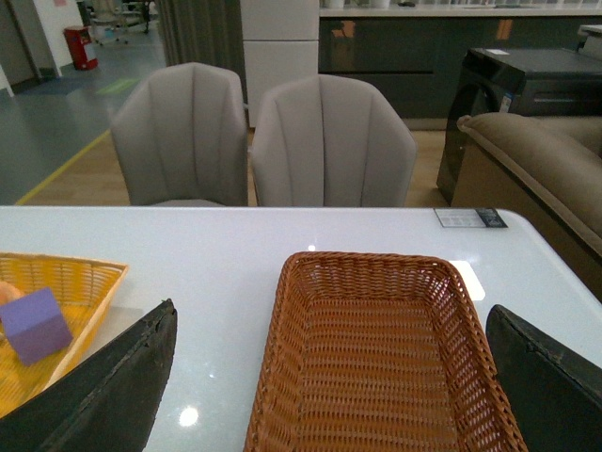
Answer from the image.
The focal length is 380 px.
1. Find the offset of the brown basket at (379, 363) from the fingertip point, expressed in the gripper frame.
0.090 metres to the right / 0.310 metres down / 0.249 metres forward
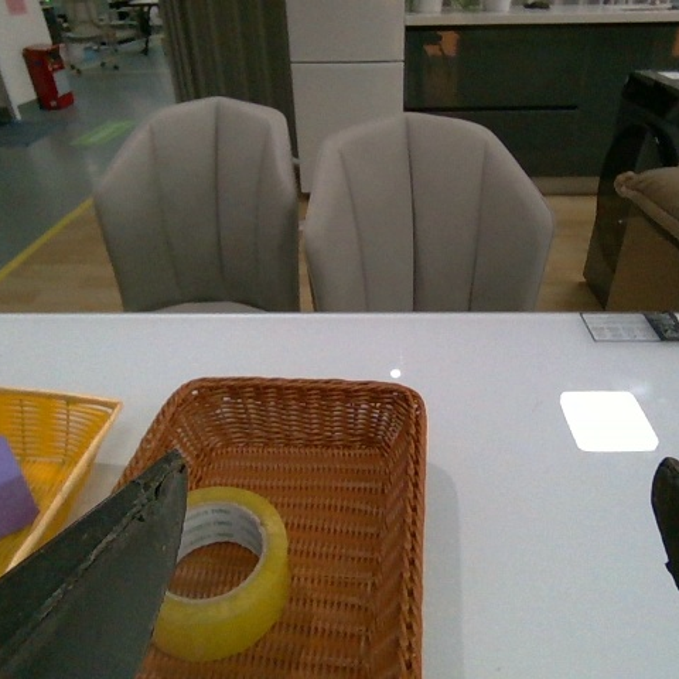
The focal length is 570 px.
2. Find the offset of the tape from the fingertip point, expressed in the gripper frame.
0.112 metres to the left / 0.272 metres down / 0.147 metres forward
